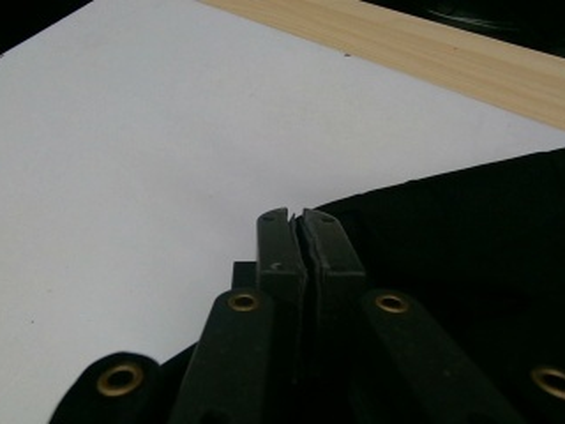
What is the distance between point (403, 117) and point (143, 129), measured point to point in centimetres?
14.1

Checking: how far is point (534, 105) from point (172, 106) in centimetres?
21.5

What's the depth to point (172, 106) in centimetres?
21.9

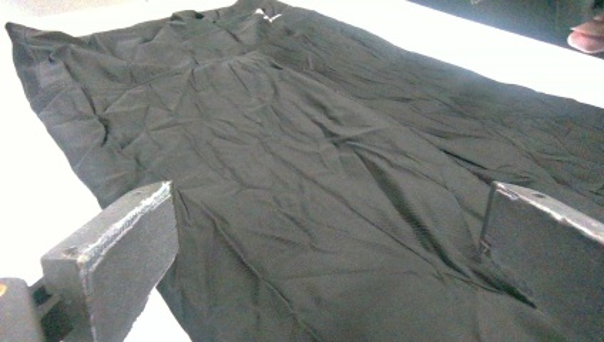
What is the distance between point (136, 37) and the cloth seen at (321, 214), measured point to point in centimetres?
27.8

Checking: how far is point (396, 298) from point (536, 66) in centimetres?
37.5

What's the depth to the cloth seen at (321, 214) in centimetres?
17.5

